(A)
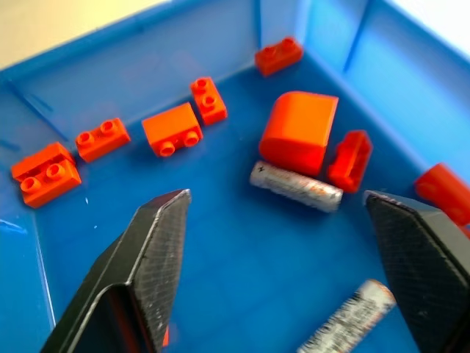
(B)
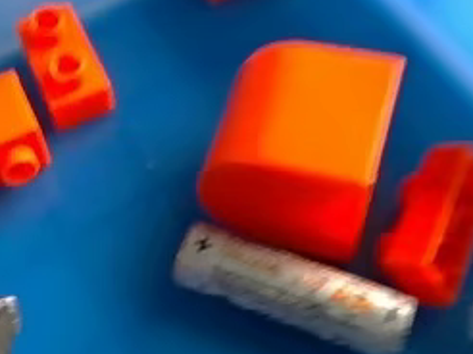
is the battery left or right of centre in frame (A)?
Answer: Right.
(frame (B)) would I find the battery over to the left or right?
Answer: Right.
